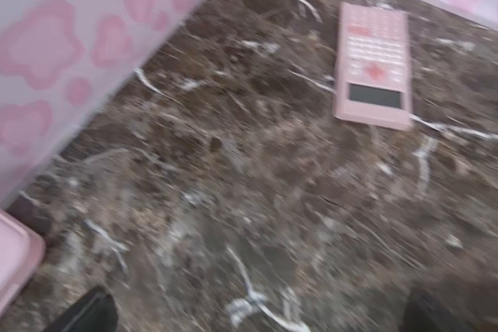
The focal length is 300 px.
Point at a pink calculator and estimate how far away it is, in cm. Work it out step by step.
Pixel: (372, 68)
Edges: (335, 64), (410, 68)
Size in the image = sqrt((410 - 335)**2 + (68 - 64)**2) = 75 px
Actual size ~ 8.8 cm
Distance from the camera = focal length * actual size / size in the image = 300 * 8.8 / 75 = 35.2 cm
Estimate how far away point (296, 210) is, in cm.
28.8
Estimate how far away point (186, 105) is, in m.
0.342
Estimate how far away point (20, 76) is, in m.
0.292
